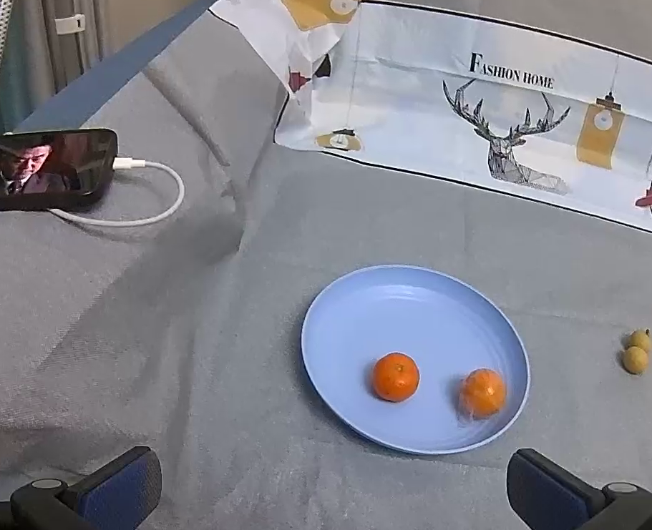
So how far away from us is the spot at pixel (380, 177) in this picture in metres? No need to be exact. Just the number.
Answer:
0.65
Give the depth of the spot at pixel (519, 395) relative to the camera. (Unit: metres) No need to be exact. Just the number.
Answer:
0.40
Please tell me the depth of the spot at pixel (406, 45) as seen from the camera. (Unit: metres) No need to be exact. Just the number.
Answer:
0.71
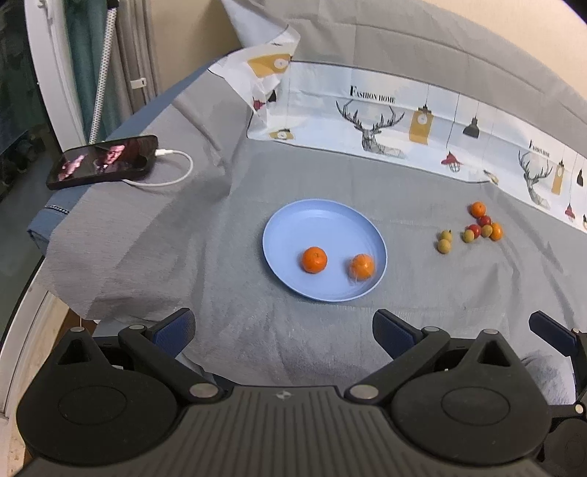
So how far away from us is the spot at pixel (199, 236) in this picture in metres? No need to be exact. Just the number.
Answer:
0.39
Give the depth of the spot at pixel (80, 186) relative to the camera. (Unit: metres) No need to be exact. Just the number.
Answer:
0.26
Please tell me the depth of the spot at pixel (439, 91) as seen from the camera. (Unit: metres) No need to be exact. Just the number.
Answer:
0.57
